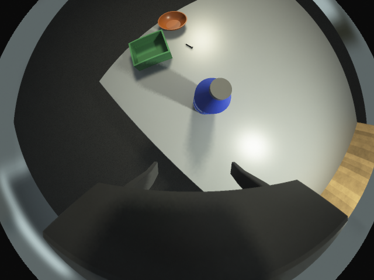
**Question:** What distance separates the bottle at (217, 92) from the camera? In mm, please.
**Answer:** 154

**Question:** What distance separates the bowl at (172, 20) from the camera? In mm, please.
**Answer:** 292

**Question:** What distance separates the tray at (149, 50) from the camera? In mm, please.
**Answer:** 319

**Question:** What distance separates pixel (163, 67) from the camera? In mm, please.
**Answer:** 333

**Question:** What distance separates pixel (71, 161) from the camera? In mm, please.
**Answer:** 1329

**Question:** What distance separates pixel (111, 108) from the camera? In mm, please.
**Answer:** 1172

